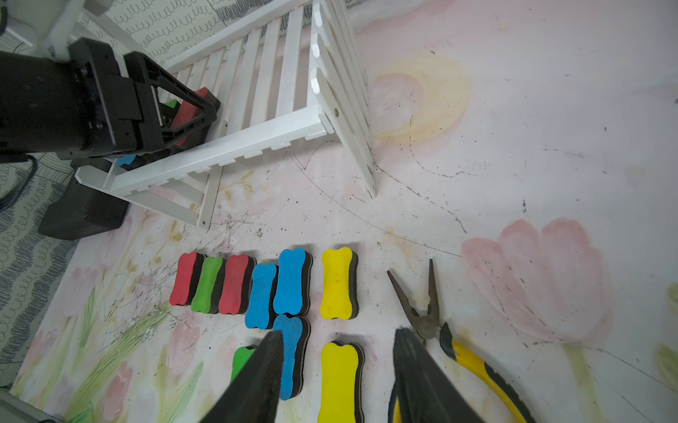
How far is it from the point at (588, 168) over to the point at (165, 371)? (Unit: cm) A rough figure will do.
From the point at (588, 168) to the point at (165, 371) it is 55 cm.
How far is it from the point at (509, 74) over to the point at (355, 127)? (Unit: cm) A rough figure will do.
From the point at (509, 74) to the point at (355, 127) it is 21 cm.
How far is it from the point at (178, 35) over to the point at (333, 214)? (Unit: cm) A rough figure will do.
From the point at (178, 35) to the point at (333, 214) it is 63 cm.
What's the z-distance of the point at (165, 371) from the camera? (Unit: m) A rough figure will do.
Along the camera's viewing axis, the point at (165, 371) is 0.33 m out.
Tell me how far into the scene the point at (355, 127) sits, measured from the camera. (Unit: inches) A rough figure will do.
From where the picture was taken, the point at (355, 127) is about 10 in away.
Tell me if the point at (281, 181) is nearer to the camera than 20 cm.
no
